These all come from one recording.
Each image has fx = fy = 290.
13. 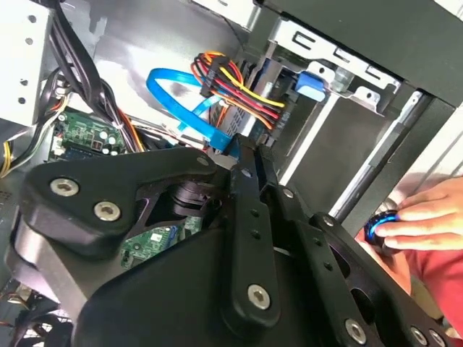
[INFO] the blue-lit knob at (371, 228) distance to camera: 0.414 meters.
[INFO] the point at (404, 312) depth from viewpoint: 0.083 meters.
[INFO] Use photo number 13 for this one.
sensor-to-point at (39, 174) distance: 0.068 meters.
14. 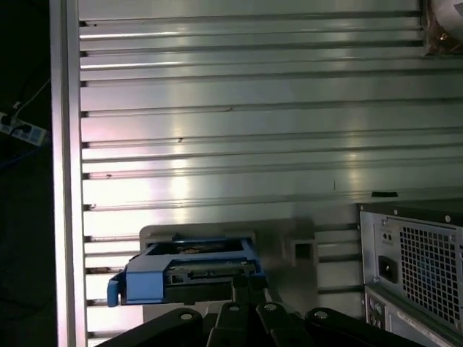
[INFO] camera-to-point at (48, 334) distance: 1.143 meters.
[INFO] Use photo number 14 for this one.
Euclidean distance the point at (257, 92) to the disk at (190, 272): 0.254 meters.
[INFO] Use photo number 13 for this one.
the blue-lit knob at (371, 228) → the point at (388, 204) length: 0.045 meters.
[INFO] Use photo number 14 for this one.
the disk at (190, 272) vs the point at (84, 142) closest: The disk at (190, 272).
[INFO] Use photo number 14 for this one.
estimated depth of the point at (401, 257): 0.303 meters.
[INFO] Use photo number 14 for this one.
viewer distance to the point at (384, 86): 0.386 meters.
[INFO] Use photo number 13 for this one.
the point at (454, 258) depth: 0.605 meters.
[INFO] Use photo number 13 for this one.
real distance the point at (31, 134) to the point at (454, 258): 0.787 meters.
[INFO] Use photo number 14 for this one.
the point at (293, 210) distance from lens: 0.372 meters.
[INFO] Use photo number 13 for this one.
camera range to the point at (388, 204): 0.422 meters.
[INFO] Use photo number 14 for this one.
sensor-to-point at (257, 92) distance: 0.380 meters.
